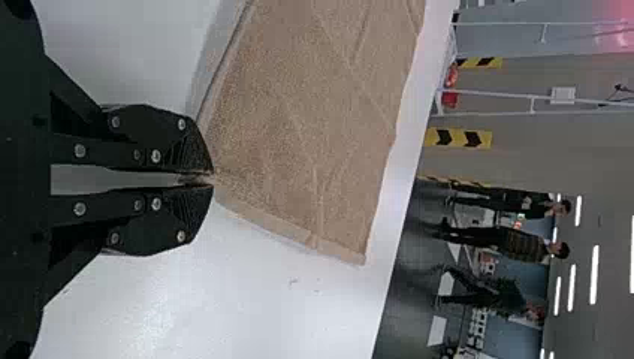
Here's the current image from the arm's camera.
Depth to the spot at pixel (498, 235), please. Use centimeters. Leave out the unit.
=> 470.0
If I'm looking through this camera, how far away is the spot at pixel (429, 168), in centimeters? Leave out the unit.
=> 277.3
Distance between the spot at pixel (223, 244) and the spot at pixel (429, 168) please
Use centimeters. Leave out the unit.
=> 272.3
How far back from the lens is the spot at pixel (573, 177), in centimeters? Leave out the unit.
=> 220.1
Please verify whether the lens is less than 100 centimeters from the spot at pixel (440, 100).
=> No
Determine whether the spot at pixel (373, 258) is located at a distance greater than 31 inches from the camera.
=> No
